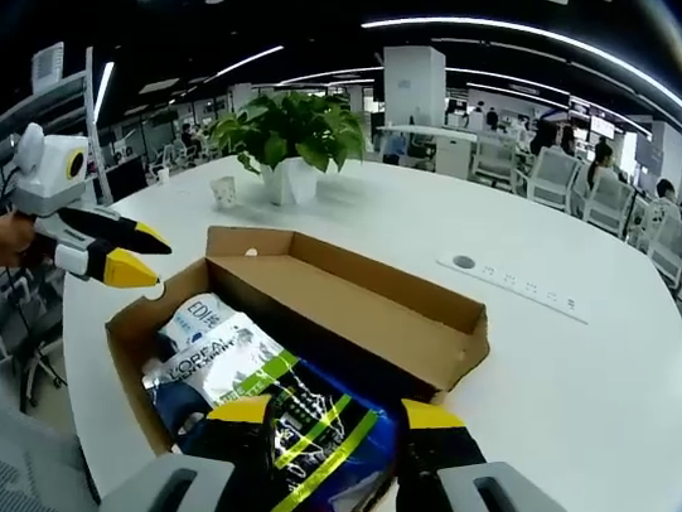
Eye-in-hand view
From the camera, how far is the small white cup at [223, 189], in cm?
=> 67.5 cm.
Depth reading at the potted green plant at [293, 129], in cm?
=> 54.6 cm.
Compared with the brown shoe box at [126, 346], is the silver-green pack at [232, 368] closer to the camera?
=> Yes.
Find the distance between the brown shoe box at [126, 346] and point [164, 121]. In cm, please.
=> 695.5 cm.
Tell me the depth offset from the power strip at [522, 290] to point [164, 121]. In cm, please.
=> 443.9 cm.
